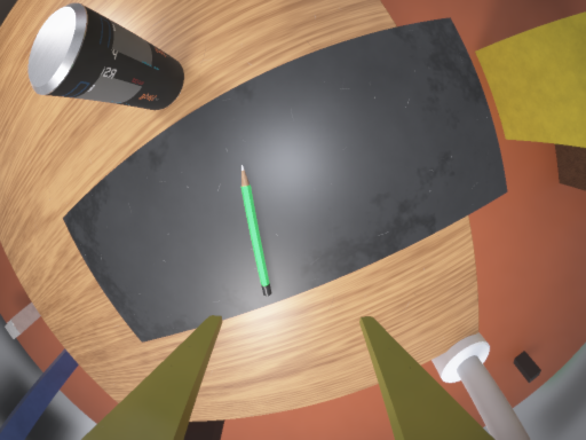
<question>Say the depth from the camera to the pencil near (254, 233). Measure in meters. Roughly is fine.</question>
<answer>0.22</answer>
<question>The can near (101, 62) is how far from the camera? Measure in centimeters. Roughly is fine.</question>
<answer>8</answer>
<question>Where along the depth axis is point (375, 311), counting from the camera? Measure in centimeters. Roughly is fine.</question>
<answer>25</answer>
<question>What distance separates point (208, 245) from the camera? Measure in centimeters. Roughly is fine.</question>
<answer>23</answer>
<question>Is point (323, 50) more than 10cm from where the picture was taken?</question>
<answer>yep</answer>
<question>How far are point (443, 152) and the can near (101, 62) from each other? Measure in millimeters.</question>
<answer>273</answer>
